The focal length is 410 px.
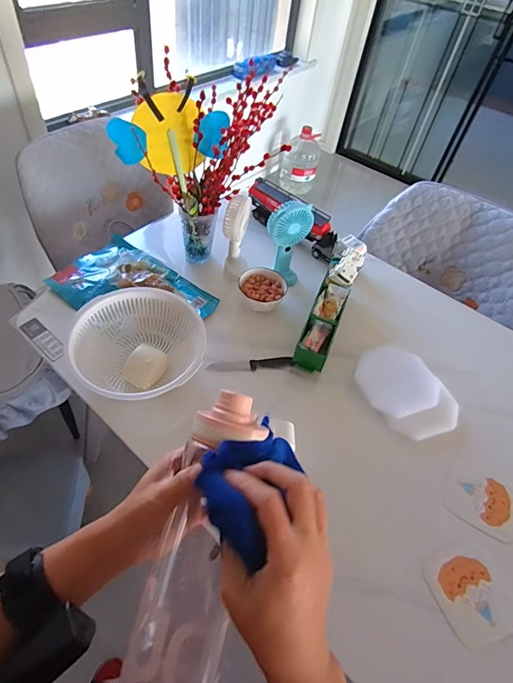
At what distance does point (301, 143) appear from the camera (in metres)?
2.211

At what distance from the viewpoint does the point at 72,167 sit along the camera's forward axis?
1.047 meters

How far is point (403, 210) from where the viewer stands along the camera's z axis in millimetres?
1103

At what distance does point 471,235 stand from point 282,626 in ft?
3.454

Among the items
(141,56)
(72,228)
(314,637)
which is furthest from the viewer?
(141,56)

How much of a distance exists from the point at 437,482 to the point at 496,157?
2.191 metres

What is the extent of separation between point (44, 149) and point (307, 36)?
1807 millimetres

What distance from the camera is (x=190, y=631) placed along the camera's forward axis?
0.326 metres

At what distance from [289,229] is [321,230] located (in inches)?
6.41

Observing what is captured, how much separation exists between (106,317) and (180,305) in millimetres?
150

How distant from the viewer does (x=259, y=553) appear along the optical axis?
0.292 meters

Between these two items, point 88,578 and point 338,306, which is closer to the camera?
point 88,578

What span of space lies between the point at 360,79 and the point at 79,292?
2.368 m

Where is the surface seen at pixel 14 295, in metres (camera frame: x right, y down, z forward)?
(-0.740, -0.142, 1.177)

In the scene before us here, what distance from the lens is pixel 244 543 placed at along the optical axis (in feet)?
0.960

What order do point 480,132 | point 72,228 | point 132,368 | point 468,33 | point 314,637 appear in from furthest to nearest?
point 480,132
point 468,33
point 72,228
point 132,368
point 314,637

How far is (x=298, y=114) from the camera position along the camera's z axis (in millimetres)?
2319

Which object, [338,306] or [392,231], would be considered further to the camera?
[392,231]

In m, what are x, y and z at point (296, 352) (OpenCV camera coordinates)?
(0.077, 0.018, 0.809)

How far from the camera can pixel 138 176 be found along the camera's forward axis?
1.205 m

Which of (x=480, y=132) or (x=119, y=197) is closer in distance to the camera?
(x=119, y=197)

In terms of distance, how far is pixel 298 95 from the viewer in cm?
222.9

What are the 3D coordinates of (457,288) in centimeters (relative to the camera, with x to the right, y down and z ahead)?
(53.5, -14.9, 111.8)
